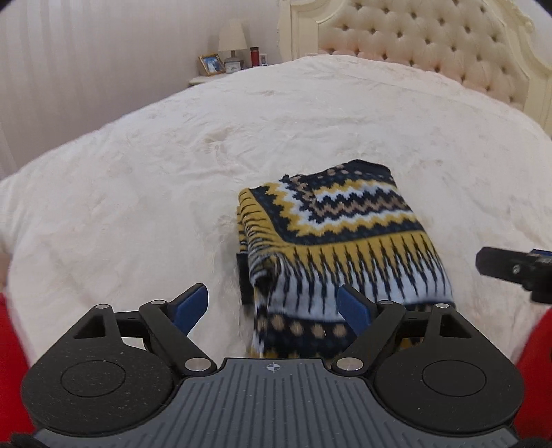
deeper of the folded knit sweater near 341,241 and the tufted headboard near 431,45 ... The tufted headboard
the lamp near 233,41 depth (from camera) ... 53.8 in
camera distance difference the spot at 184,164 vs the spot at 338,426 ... 14.0 in
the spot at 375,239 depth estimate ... 9.3 in
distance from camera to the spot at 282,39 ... 50.6 in
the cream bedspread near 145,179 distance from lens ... 14.5 in
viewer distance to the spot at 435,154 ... 16.1 in
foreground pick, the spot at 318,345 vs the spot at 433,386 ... The spot at 433,386
